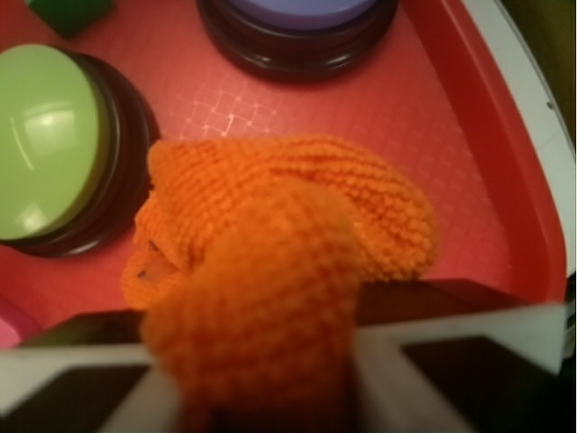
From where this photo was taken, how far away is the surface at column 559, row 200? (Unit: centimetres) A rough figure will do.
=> 13 centimetres.
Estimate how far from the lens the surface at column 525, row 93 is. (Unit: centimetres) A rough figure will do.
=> 13 centimetres.
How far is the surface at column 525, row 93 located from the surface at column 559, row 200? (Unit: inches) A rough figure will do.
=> 2 inches.
